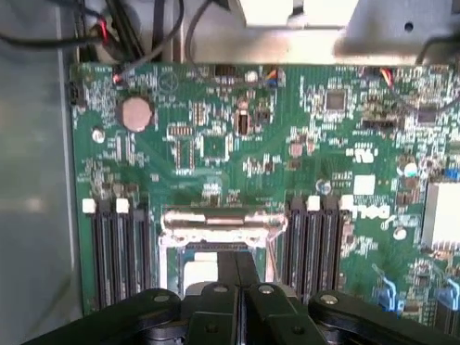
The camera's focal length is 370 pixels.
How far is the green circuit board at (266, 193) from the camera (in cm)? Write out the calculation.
Real size ≈ 22.4 cm
Endpoints: (76, 192), (425, 195)
Size in the image = sqrt((425 - 76)^2 + (195 - 192)^2) = 349 px
Distance = focal length * real size / size in the image = 370 * 22.4 / 349 = 23.7 cm
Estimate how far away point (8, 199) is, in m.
0.16
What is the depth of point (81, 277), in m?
0.25
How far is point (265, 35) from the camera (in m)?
0.23
